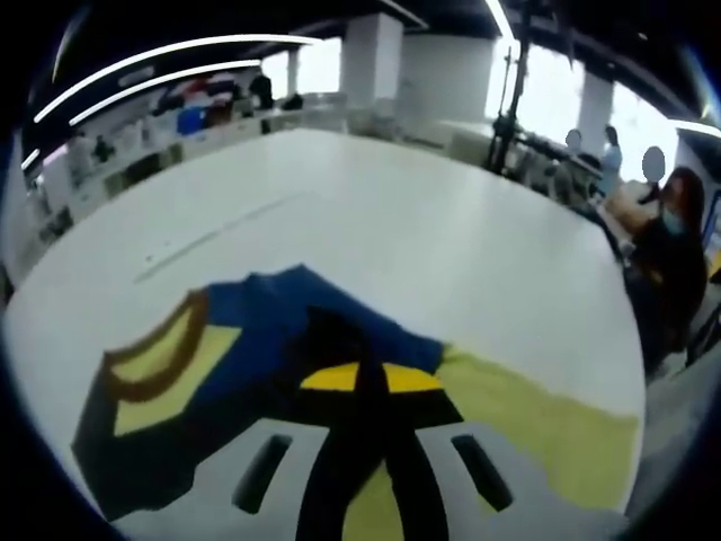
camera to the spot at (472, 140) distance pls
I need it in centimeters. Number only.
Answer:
166.1
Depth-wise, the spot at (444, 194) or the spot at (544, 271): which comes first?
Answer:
spot at (544, 271)
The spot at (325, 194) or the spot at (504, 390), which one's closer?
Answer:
spot at (504, 390)
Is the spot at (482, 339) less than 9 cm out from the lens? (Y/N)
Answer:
N
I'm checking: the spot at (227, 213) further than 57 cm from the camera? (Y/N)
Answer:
N
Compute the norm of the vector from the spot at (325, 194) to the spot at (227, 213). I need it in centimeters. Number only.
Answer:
15.6
